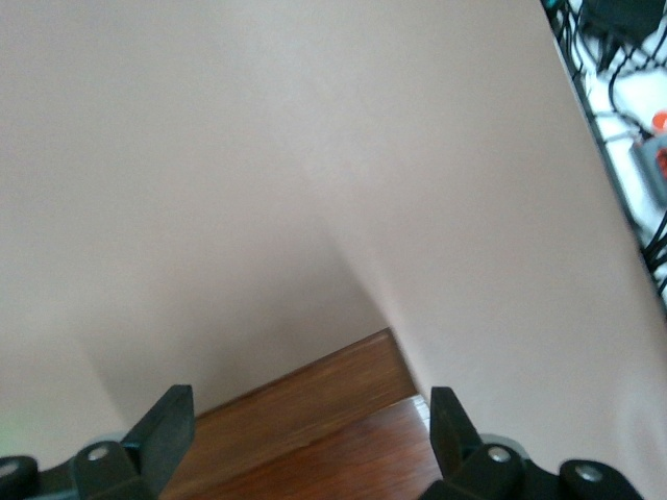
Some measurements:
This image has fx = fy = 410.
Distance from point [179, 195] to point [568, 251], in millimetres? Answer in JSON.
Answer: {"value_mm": 537}
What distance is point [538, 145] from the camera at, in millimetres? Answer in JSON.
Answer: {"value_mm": 538}
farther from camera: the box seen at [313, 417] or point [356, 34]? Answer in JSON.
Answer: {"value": "point [356, 34]"}
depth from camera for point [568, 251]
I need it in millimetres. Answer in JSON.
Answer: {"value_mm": 550}
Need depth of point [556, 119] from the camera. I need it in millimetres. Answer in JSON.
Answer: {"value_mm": 534}
